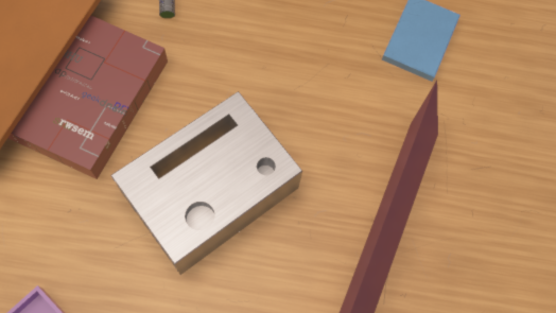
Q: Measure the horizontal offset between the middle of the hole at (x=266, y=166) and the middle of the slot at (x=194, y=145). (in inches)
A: About 1.7 in.
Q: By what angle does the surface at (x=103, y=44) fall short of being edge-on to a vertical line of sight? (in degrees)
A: About 90 deg.
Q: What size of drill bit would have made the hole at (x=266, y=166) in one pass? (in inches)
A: About 0.4 in.
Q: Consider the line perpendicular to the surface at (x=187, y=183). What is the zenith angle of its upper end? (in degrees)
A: About 0 deg.
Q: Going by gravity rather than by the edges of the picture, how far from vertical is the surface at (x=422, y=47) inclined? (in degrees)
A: About 90 deg.
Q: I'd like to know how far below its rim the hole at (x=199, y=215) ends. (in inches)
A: About 0.4 in.
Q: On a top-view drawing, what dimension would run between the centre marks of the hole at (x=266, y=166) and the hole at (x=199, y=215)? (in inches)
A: About 1.8 in.
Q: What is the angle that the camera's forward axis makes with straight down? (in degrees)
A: About 19 deg.
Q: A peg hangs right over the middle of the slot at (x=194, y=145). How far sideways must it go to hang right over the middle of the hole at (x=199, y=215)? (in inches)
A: About 1.6 in.
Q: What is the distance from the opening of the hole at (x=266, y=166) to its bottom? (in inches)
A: About 0.6 in.
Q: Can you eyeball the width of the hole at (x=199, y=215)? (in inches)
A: About 0.6 in.
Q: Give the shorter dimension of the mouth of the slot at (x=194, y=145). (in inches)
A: About 0.4 in.
